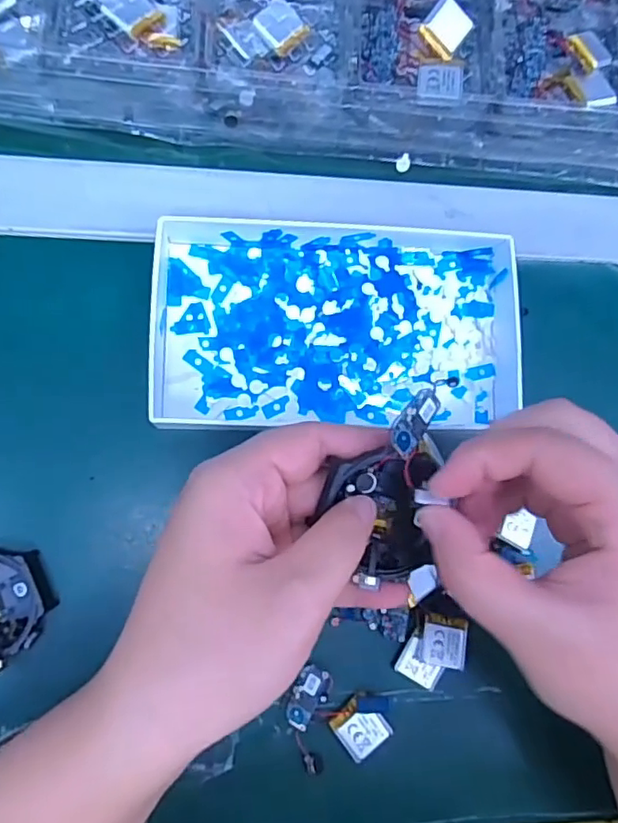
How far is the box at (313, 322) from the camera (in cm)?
29.2
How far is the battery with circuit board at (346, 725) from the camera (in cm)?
27.3
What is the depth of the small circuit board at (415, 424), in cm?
21.6
